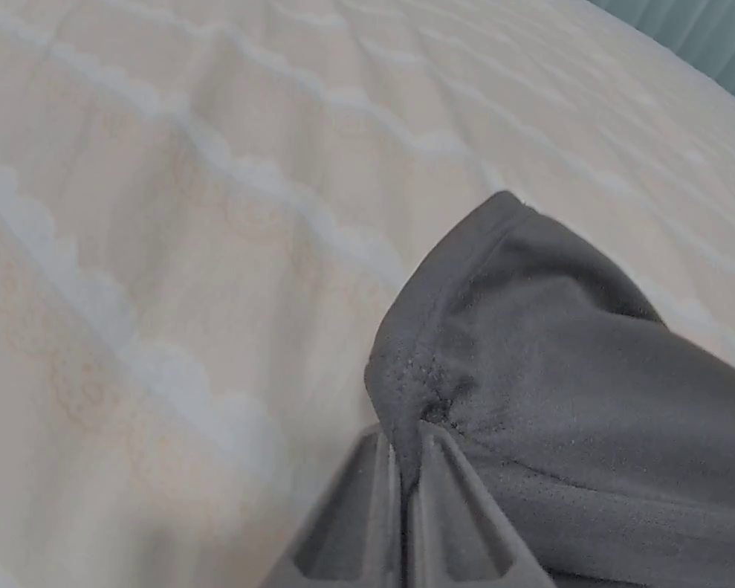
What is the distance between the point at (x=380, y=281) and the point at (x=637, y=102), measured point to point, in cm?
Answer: 39.8 cm
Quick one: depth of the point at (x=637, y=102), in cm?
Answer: 32.6 cm
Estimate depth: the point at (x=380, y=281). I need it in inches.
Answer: 5.4 in
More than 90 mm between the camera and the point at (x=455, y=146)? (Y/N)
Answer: Y
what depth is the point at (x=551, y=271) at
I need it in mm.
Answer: 136 mm
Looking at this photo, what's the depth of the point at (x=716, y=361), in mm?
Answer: 129 mm
